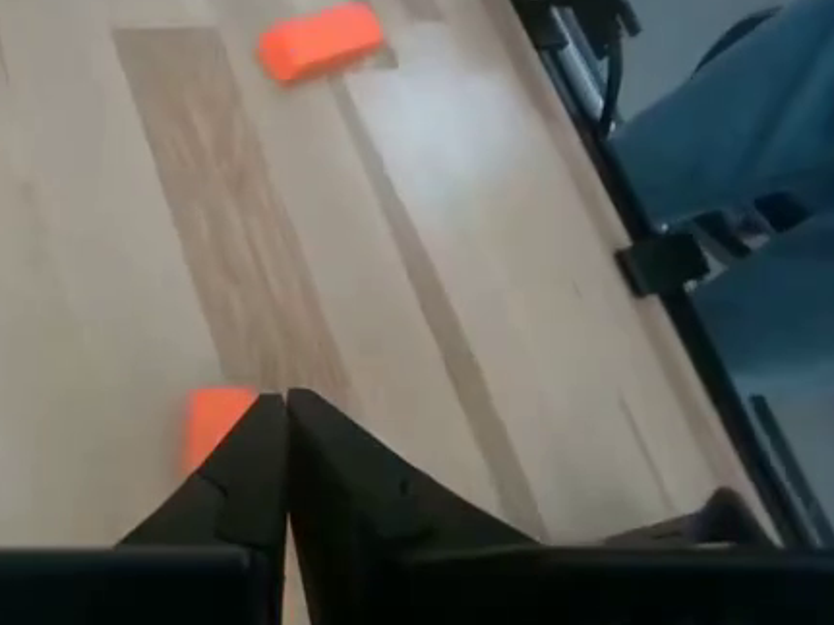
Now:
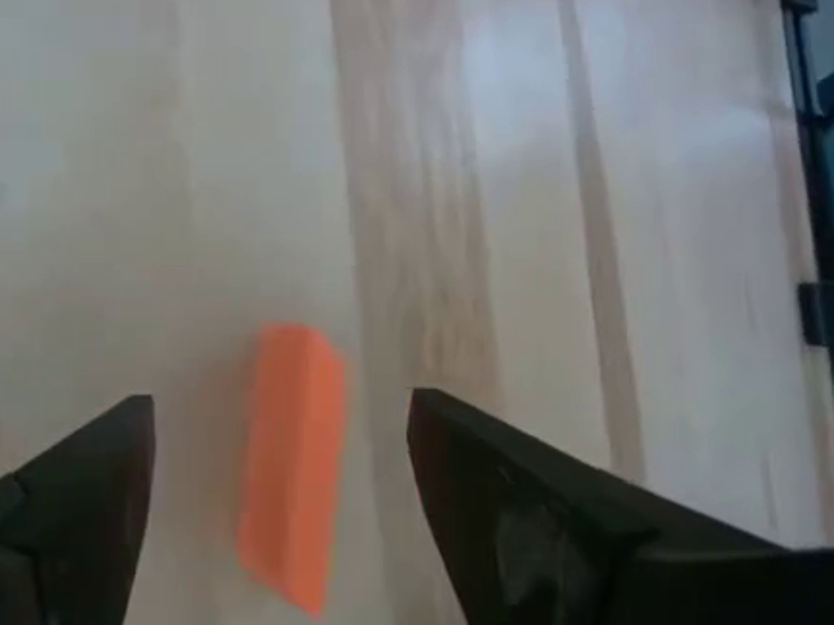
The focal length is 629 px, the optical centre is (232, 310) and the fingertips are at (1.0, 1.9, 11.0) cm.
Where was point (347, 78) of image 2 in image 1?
[176, 203]
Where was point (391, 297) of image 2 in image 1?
[247, 352]
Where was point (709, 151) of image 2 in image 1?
[501, 172]
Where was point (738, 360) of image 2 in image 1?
[573, 325]
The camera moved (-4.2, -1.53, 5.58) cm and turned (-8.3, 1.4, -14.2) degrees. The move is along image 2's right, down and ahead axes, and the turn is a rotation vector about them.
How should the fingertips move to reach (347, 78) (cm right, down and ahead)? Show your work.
In image 1: (176, 203)
Lens distortion: small
With the camera's turn undone = (176, 203) rotated by (8.3, -1.4, 14.2) degrees = (199, 94)
Disparity in x = 199 - 347 = -148 px
Pixels from centre = 199 - 232 = -33 px
Depth = (focal length * move right - pixels from centre * move ahead) / disparity = (629 * (-4.2) - (-33) * 5.58) / (-148) = (-2641.8 - (-184.14)) / (-148) = -2457.66 / (-148) = 16.6 cm
Right of the camera = (x - centre x) * depth / focal length = (347 - 232) * 16.6 / 629 = 3.0 cm
Down from the camera = (y - centre y) * depth / focal length = (78 - 310) * 16.6 / 629 = -6.1 cm
From the fingertips = (right, down, depth) - fingertips = (3.0, -6.1, 16.6) - (1.0, 1.9, 11.0) = (2.0, -8.0, 5.6) cm
Is that point where the fingertips would close? no
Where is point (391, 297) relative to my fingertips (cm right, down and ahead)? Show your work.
In image 1: (247, 352)
Lens distortion: small
With the camera's turn undone = (247, 352) rotated by (8.3, -1.4, 14.2) degrees = (232, 262)
Disparity in x = 232 - 391 = -159 px
Pixels from centre = 232 - 232 = 0 px
Depth = (focal length * move right - pixels from centre * move ahead) / disparity = (629 * (-4.2) - 0 * 5.58) / (-159) = (-2641.8 - 0) / (-159) = -2641.8 / (-159) = 16.6 cm
Right of the camera = (x - centre x) * depth / focal length = (391 - 232) * 16.6 / 629 = 4.2 cm
Down from the camera = (y - centre y) * depth / focal length = (297 - 310) * 16.6 / 629 = -0.3 cm
From the fingertips = (right, down, depth) - fingertips = (4.2, -0.3, 16.6) - (1.0, 1.9, 11.0) = (3.2, -2.2, 5.6) cm
Is that point where the fingertips would close? no
